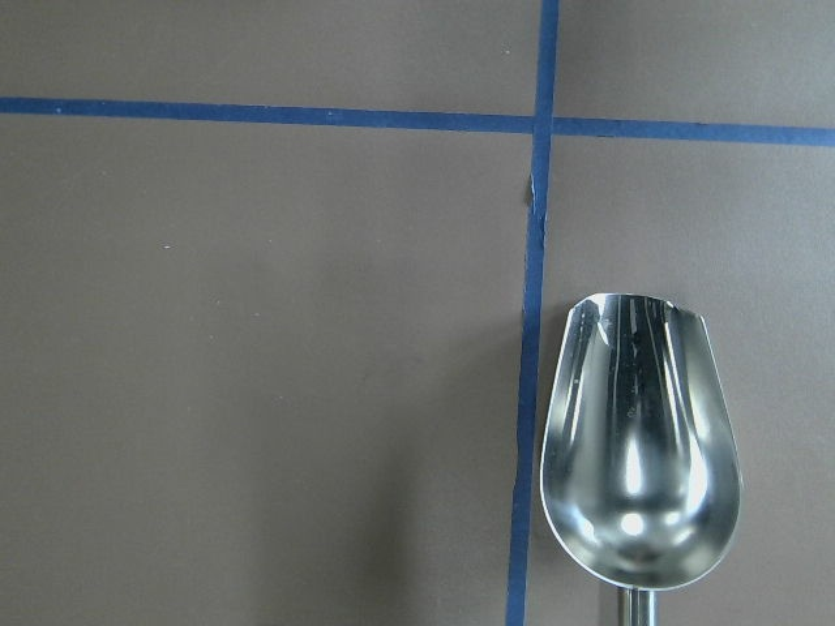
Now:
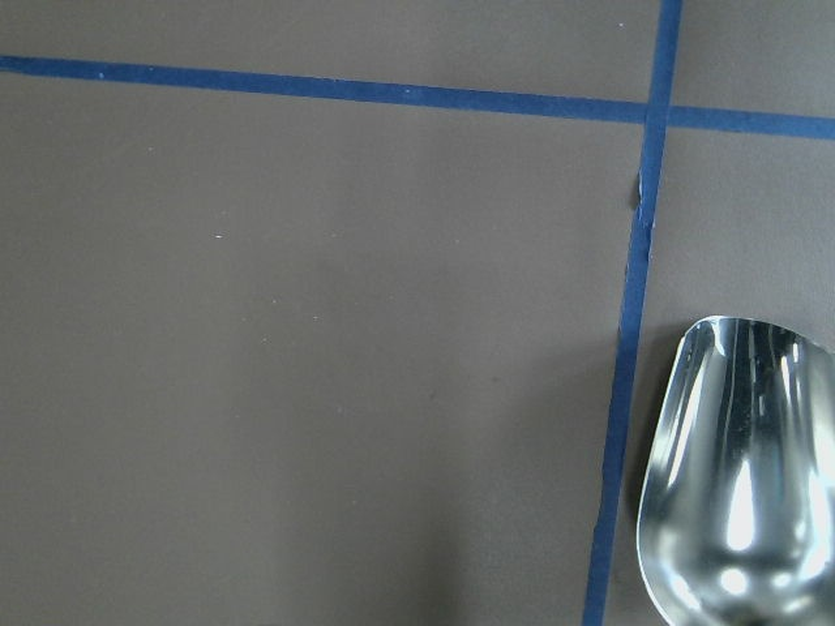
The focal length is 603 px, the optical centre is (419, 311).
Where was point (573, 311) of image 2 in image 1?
[482, 296]
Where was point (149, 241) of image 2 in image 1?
[104, 255]
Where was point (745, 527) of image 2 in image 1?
[638, 476]
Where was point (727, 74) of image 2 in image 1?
[598, 90]
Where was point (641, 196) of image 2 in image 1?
[534, 194]
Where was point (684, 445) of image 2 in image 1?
[579, 408]
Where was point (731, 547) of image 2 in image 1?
[627, 494]
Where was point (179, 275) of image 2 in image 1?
[132, 283]
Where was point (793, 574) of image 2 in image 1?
[680, 512]
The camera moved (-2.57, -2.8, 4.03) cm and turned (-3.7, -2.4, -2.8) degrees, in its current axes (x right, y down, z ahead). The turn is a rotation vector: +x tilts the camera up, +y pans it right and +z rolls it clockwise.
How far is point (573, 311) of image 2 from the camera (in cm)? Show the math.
In image 1: (482, 296)
Lens distortion: small
Without the rotation = (482, 296) rotated by (3.7, 2.4, 2.8) degrees = (510, 260)
Shift in x = 510 - 573 = -63 px
Pixels from centre = 510 - 419 = 91 px
Depth = (focal length · move right - pixels from centre · move ahead) / shift = (603 · (-2.57) - 91 · 4.03) / (-63) = (-1549.71 - 366.73) / (-63) = -1916.44 / (-63) = 30.4 cm
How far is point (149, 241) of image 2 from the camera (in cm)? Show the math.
In image 1: (104, 255)
Lens distortion: small
Without the rotation = (104, 255) rotated by (3.7, 2.4, 2.8) degrees = (137, 202)
Shift in y = 202 - 241 = -39 px
Pixels from centre = 202 - 311 = -109 px
Depth = (focal length · move down - pixels from centre · move ahead) / shift = (603 · (-2.8) - (-109) · 4.03) / (-39) = (-1688.4 - (-439.27)) / (-39) = -1249.13 / (-39) = 32.0 cm
